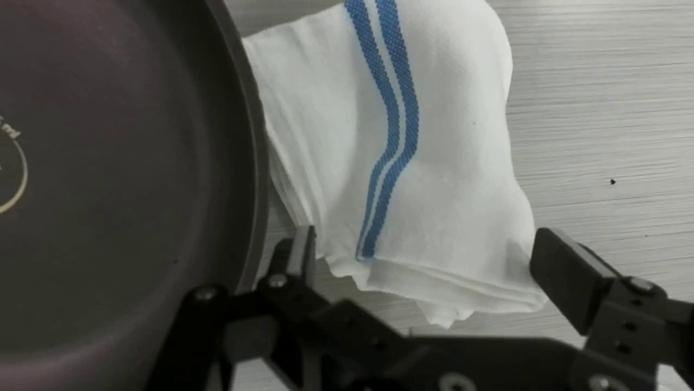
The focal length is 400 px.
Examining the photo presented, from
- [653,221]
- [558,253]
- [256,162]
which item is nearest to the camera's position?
[558,253]

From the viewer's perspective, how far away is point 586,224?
0.870ft

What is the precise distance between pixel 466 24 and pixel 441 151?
0.188 ft

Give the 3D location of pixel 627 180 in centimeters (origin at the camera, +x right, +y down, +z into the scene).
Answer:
(18.3, -1.1, 26.1)

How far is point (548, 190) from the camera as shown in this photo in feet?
0.841

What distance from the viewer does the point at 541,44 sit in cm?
23.6

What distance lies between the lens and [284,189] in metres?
0.228

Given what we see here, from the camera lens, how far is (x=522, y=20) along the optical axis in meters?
0.232

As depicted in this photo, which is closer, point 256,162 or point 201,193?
point 256,162

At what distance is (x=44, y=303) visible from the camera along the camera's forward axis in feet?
0.761

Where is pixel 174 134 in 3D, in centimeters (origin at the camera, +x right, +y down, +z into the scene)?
(-9.6, -3.5, 22.1)

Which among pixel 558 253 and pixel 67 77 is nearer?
pixel 558 253

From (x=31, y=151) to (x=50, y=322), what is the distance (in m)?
0.100

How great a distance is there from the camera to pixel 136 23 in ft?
0.674

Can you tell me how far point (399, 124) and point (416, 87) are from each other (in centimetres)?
1.9

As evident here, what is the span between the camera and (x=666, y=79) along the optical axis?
9.81 inches

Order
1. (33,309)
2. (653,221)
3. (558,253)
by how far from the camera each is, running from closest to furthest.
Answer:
(558,253) → (33,309) → (653,221)

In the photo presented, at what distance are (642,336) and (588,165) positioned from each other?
0.647 feet

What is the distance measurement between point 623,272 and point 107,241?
1.098ft

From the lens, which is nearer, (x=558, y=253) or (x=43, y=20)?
(x=558, y=253)

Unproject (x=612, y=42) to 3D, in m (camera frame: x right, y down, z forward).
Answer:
(0.160, -0.093, 0.241)

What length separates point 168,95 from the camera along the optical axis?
0.216 meters

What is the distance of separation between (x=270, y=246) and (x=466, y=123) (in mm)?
135
